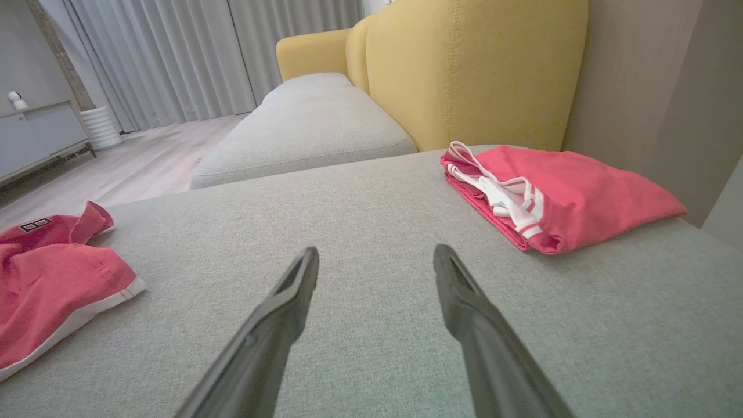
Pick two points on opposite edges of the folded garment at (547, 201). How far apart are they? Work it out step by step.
True size ≈ 22.2 cm
Endpoints: (459, 194), (684, 214)
Apparent size = √((684 − 459)² + (214 − 194)²) = 226 px
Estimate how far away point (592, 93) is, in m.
0.576
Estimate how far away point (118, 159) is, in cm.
233.9
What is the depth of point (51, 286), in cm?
20.6
